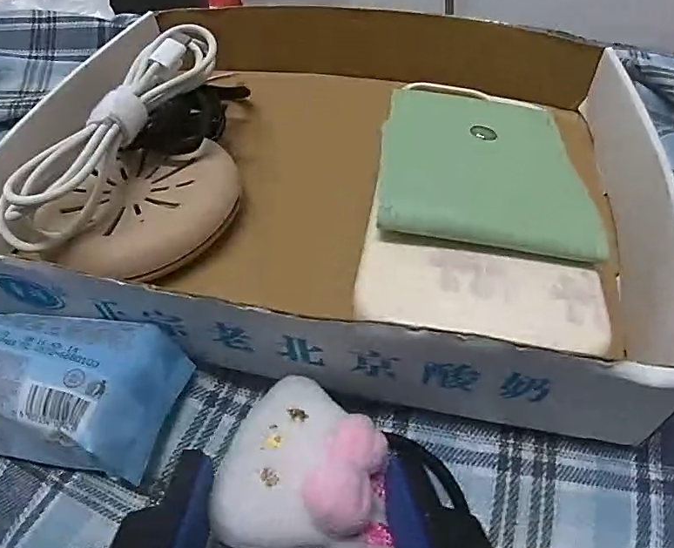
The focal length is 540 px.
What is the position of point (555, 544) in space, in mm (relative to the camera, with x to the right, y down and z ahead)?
(58, 67, 116)

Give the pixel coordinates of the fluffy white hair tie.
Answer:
(296, 478)

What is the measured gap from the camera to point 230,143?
0.229m

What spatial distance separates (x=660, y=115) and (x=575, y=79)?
0.060 metres

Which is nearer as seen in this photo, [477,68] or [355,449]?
[355,449]

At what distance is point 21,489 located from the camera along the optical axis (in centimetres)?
12.7

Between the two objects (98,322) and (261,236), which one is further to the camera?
(261,236)

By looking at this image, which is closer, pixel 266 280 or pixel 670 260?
pixel 670 260

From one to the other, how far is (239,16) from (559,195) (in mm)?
187

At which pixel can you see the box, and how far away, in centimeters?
(296,348), 13.0 centimeters

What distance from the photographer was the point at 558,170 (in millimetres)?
171

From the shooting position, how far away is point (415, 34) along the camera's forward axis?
24.1 centimetres

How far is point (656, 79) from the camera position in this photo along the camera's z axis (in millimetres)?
245

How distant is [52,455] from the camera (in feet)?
0.407

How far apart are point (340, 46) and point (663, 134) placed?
0.171 metres

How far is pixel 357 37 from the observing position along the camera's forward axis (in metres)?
0.250

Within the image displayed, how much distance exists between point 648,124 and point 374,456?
0.155 meters

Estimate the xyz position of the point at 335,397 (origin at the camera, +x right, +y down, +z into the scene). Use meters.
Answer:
(0.000, 0.035, 0.148)

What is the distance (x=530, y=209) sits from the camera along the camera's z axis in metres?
0.152
